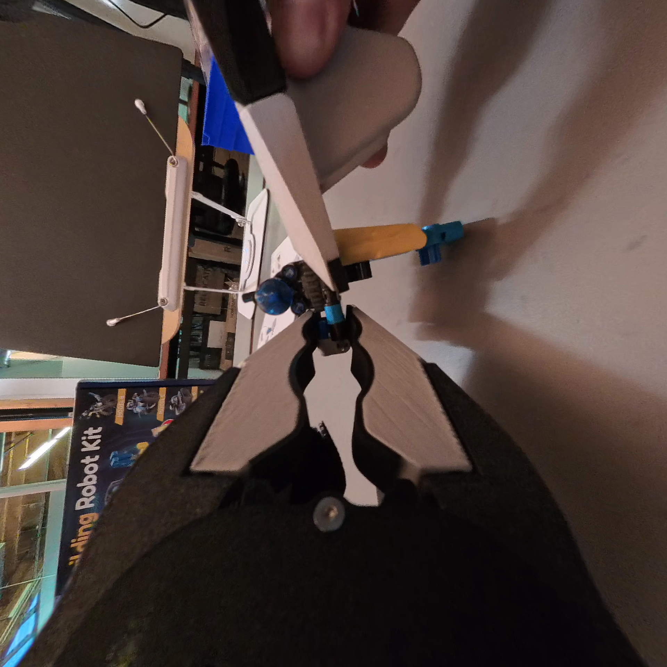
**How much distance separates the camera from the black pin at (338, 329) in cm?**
12.2 centimetres

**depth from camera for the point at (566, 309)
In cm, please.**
9.4 centimetres

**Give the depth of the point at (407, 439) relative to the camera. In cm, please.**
7.0 centimetres

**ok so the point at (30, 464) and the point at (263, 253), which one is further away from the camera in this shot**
the point at (30, 464)

